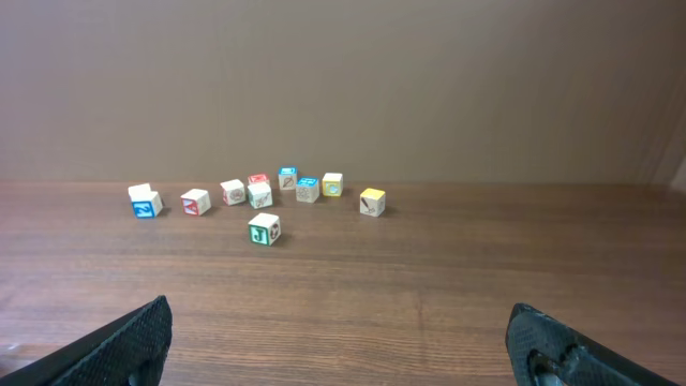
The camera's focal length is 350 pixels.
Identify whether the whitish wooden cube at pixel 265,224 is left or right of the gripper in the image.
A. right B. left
B

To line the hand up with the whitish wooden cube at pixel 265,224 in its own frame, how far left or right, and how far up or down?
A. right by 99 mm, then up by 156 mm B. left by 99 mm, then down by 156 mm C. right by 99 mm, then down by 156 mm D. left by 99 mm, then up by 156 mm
B

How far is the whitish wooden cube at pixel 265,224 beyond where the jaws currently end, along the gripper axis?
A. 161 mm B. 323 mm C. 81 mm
B

